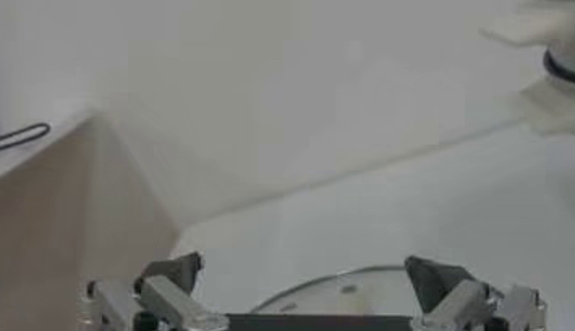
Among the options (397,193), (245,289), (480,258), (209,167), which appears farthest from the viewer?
(209,167)

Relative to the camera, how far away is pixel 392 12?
2.113 feet

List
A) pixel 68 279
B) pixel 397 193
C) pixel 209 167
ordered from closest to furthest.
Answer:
pixel 397 193 < pixel 209 167 < pixel 68 279

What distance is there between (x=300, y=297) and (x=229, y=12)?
36.5 centimetres

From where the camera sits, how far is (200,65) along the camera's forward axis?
69.0cm

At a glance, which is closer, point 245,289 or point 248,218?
point 245,289

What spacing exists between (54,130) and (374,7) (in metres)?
0.412

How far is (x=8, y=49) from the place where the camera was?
0.706 metres

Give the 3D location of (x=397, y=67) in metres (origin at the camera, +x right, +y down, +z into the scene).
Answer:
(0.139, -0.124, 0.667)

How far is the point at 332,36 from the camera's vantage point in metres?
0.661

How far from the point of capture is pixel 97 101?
0.721 meters

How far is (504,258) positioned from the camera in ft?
1.465

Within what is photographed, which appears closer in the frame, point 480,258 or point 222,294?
point 480,258

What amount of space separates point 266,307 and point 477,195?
0.244 meters

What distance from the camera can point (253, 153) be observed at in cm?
72.6

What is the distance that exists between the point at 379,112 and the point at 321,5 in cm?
15.5

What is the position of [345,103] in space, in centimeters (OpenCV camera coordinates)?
(7.5, -8.1, 68.9)

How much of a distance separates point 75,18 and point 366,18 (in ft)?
1.239

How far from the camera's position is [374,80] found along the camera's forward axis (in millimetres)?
675

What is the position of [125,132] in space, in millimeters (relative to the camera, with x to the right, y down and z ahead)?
(-224, -46, 733)

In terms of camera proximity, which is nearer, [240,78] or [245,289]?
[245,289]

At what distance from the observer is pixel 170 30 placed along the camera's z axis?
677 mm

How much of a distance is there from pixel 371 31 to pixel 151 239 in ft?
1.413
